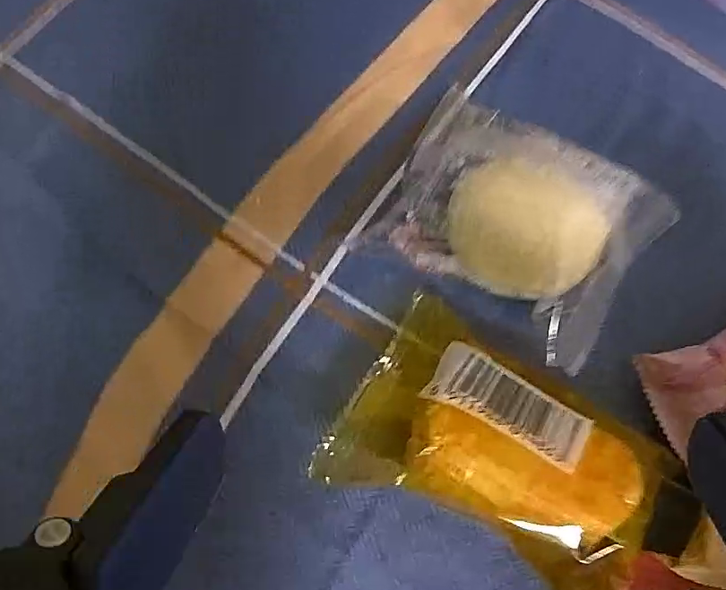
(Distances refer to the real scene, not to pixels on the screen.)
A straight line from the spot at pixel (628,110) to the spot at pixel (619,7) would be 8.4 cm long.
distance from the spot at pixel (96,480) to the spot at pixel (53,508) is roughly 2.4 cm
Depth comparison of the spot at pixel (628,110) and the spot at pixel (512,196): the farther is the spot at pixel (628,110).
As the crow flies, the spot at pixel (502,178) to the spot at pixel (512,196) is 0.7 cm.
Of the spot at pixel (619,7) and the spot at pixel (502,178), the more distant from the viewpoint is the spot at pixel (619,7).
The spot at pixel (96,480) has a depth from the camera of 18.2 cm.
